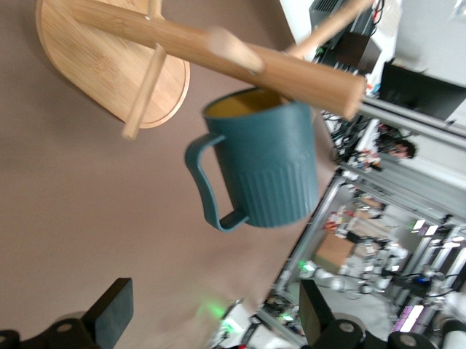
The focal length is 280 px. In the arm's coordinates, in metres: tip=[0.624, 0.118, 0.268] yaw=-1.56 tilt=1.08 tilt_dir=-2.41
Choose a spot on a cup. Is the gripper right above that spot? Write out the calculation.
Cup: pixel (271, 169)
Where the gripper would land: (14, 121)
Gap right in the image ≈ 0.076 m
Gap up in the image ≈ 0.024 m (measured in the arm's xy plane; from this camera angle, the point appears below the landing spot)
Image right, in the arm's axes = (cos(yaw), sin(yaw)) = (cos(-1.56), sin(-1.56)) = (0.011, -1.000)
Image up, in the arm's axes = (-sin(yaw), cos(yaw)) = (1.000, 0.011)
Move = gap right × image right + gap up × image up = 0.076 × (0.011, -1.000) + 0.024 × (1.000, 0.011) = (0.025, -0.076) m
Target = tip + move = (0.624, 0.118) + (0.025, -0.076) = (0.649, 0.042) m
Length of the move = √(0.025² + (-0.076)²) = 0.080 m
Lined up (within 0.02 m)? 0.080 ≥ 0.02, so no
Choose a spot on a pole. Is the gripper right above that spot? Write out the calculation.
Pole: pixel (218, 51)
Where the gripper would land: (14, 121)
Gap right in the image ≈ 0.070 m
Gap up in the image ≈ 0.097 m
Image right, in the arm's axes = (cos(yaw), sin(yaw)) = (cos(-1.56), sin(-1.56)) = (0.011, -1.000)
Image up, in the arm's axes = (-sin(yaw), cos(yaw)) = (1.000, 0.011)
Move = gap right × image right + gap up × image up = 0.070 × (0.011, -1.000) + 0.097 × (1.000, 0.011) = (0.098, -0.069) m
Target = tip + move = (0.624, 0.118) + (0.098, -0.069) = (0.722, 0.049) m
Length of the move = √(0.098² + (-0.069)²) = 0.120 m
Lined up (within 0.02 m)? 0.120 ≥ 0.02, so no
